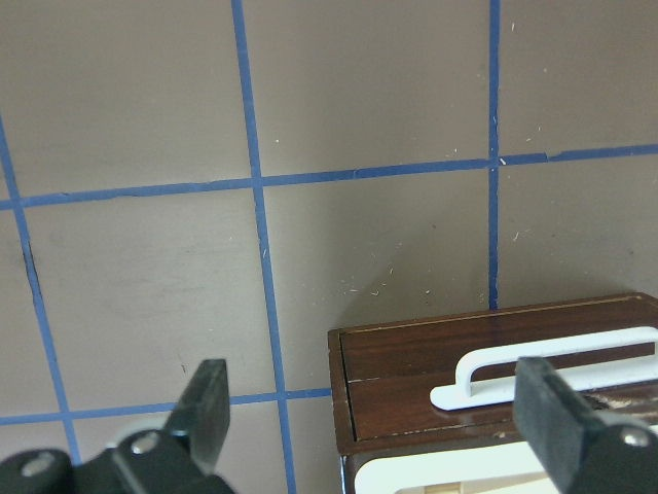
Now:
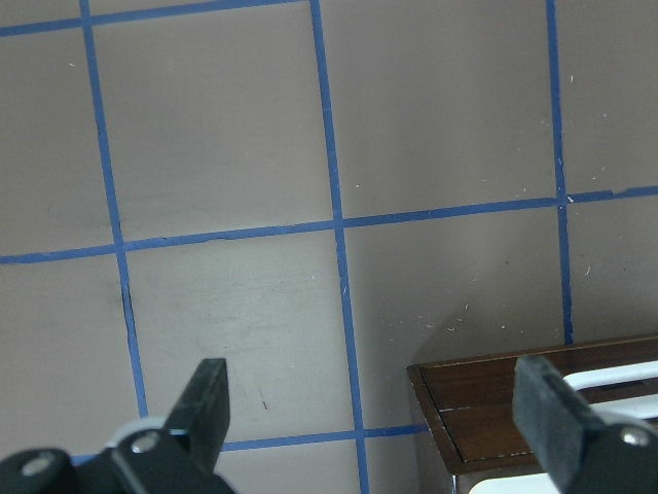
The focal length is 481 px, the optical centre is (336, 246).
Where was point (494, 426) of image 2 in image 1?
[396, 401]
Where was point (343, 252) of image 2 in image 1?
[263, 212]
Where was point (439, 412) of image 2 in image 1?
[347, 383]
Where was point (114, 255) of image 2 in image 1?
[11, 212]
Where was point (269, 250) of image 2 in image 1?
[183, 209]
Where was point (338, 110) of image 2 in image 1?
[255, 55]
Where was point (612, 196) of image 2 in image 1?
[546, 158]
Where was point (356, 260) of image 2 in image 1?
[276, 221]
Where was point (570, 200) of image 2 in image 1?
[502, 162]
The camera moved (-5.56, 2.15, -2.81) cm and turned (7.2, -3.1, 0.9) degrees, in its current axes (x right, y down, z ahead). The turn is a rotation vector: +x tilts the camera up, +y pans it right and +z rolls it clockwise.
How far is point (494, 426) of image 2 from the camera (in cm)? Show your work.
Same point in image 1: (396, 401)
Lens distortion: small
With the camera's turn undone = (396, 401) rotated by (-7.2, 3.1, -0.9) degrees = (430, 471)
Shift in x = 430 - 494 = -64 px
Pixels from centre = 430 - 336 = 94 px
Depth = (focal length * move right - pixels from centre * move ahead) / shift = (481 * (-5.56) - 94 * (-2.81)) / (-64) = (-2674.36 - (-264.14)) / (-64) = -2410.22 / (-64) = 37.7 cm
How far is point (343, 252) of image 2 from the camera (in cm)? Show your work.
Same point in image 1: (263, 212)
Lens distortion: small
With the camera's turn undone = (263, 212) rotated by (-7.2, 3.1, -0.9) degrees = (289, 274)
Shift in x = 289 - 343 = -54 px
Pixels from centre = 289 - 336 = -47 px
Depth = (focal length * move right - pixels from centre * move ahead) / shift = (481 * (-5.56) - (-47) * (-2.81)) / (-54) = (-2674.36 - 132.07) / (-54) = -2806.43 / (-54) = 52.0 cm
